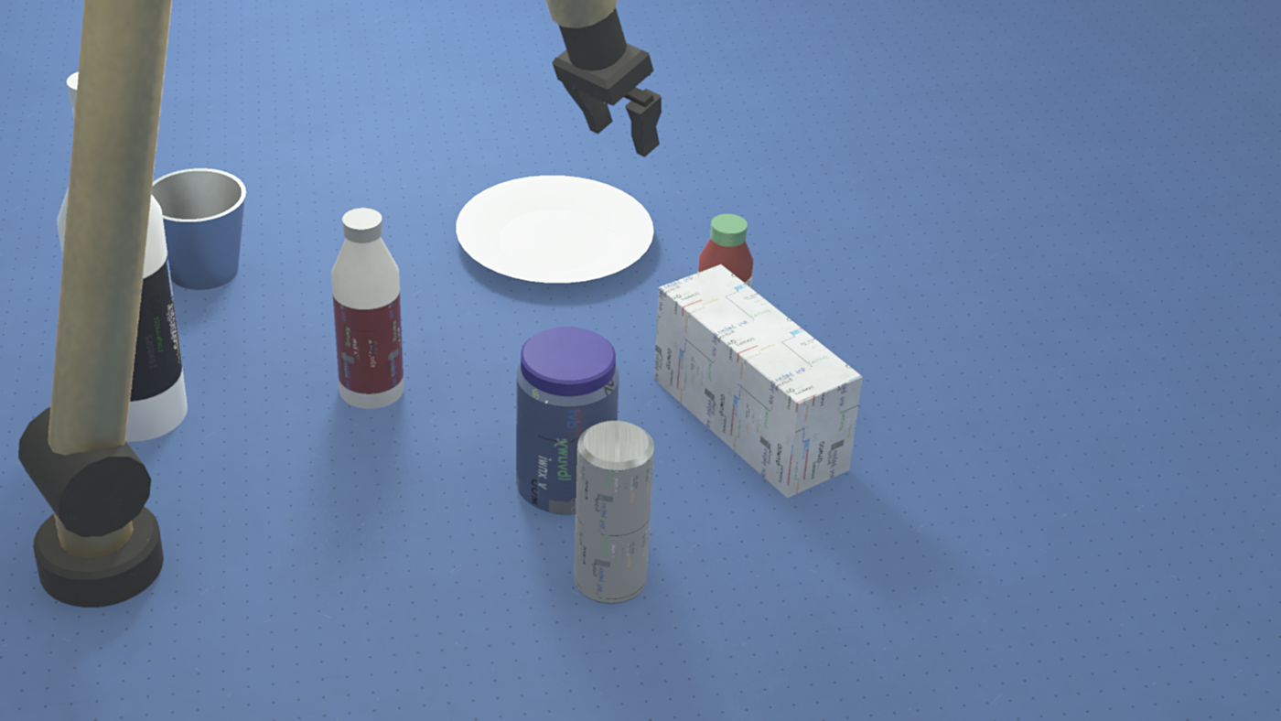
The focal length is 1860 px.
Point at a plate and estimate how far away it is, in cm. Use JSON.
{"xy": [554, 229], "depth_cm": 174.2}
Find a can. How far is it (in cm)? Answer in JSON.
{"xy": [613, 511], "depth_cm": 129.4}
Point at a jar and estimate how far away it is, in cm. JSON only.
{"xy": [560, 410], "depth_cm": 136.0}
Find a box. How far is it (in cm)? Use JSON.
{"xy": [756, 380], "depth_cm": 143.6}
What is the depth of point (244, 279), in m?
1.66
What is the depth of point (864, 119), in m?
1.94
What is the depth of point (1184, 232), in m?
1.79
